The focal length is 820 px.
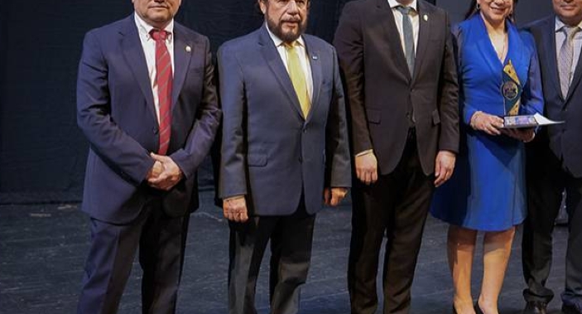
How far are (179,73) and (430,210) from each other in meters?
1.37

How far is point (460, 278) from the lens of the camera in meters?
3.39

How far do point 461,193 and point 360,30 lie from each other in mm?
820

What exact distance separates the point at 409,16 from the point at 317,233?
2450mm

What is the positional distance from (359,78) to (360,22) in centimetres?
20

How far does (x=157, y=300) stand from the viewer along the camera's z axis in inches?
107

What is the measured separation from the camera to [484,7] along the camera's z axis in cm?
318

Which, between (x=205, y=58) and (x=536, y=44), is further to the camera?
(x=536, y=44)

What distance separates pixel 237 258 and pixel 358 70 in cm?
79

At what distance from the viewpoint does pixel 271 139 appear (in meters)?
2.71

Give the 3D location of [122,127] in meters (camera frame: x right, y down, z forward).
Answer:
(-0.51, -0.09, 2.55)

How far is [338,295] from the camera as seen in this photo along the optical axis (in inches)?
153

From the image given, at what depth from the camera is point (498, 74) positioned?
10.5 feet

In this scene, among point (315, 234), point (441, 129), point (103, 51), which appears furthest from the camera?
point (315, 234)

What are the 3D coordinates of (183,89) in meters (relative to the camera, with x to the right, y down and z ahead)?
(-0.34, -0.21, 2.61)

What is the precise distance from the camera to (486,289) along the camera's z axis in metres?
3.45

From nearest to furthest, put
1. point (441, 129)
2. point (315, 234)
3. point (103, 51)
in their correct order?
point (103, 51) → point (441, 129) → point (315, 234)

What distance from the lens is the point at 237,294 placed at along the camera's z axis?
9.18 feet

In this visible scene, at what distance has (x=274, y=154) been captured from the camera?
2.71 meters

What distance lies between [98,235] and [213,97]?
57cm

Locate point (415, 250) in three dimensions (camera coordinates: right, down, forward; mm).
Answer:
(474, 358, 3137)

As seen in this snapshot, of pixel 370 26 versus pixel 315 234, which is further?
pixel 315 234

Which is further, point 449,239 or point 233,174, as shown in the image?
point 449,239
